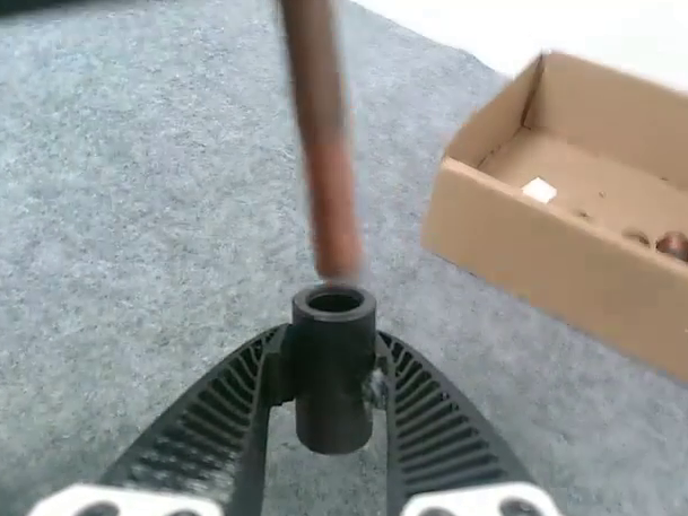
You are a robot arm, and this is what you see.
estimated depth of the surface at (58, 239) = 31 centimetres
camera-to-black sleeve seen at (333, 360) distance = 12 centimetres
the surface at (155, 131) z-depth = 39 centimetres
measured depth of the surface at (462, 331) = 29 centimetres
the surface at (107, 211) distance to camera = 33 centimetres
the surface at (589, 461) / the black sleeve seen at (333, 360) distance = 19 centimetres
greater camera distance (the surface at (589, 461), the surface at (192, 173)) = the surface at (192, 173)
